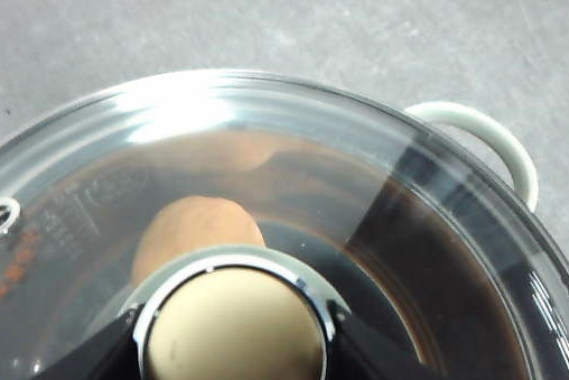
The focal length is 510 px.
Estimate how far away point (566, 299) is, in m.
0.177
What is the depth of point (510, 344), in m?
0.185
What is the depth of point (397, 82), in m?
0.379
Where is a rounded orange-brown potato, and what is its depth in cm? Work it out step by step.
Pixel: (199, 235)
Opposite edges: (138, 247), (249, 213)
Size in pixels = √((249 - 138)² + (247 - 213)²) = 116 px
True size ≈ 4.6 cm
Depth = focal length · true size / size in pixels = 510 · 4.6 / 116 = 20.2 cm
